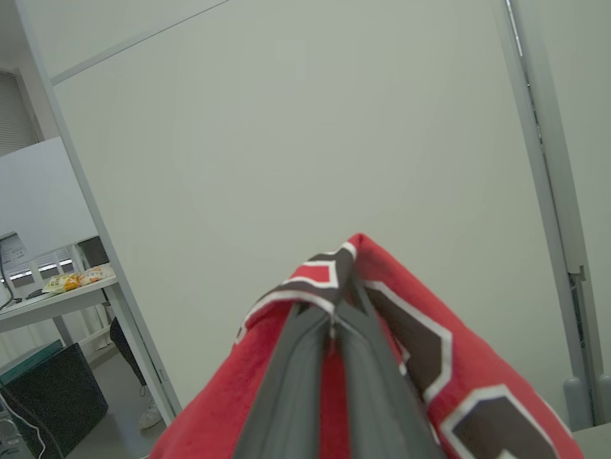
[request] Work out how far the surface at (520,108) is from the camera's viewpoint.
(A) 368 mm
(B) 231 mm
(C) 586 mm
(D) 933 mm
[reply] (C) 586 mm
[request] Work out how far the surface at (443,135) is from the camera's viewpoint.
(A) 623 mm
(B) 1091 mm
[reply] (A) 623 mm
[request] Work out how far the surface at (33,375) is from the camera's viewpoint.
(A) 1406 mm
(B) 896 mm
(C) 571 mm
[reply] (A) 1406 mm
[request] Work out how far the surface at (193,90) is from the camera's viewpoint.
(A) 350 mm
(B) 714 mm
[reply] (B) 714 mm
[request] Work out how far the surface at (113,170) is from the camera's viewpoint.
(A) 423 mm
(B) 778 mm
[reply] (B) 778 mm
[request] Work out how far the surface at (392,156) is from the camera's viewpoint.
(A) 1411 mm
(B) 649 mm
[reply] (B) 649 mm
